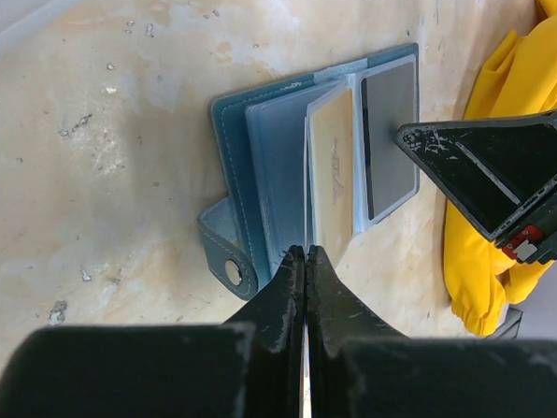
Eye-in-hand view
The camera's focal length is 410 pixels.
real distance the surface at (64, 54) to the surface at (331, 232)	12.3 centimeters.
straight-line distance the surface at (502, 275) to the surface at (380, 0)	40.7 centimeters.
camera range to the surface at (380, 0)	21.8 centimeters.
sensor-to-surface at (502, 275) distance	49.0 centimeters.
more distant of the surface at (532, 326) / the surface at (64, 54)	The surface at (532, 326).
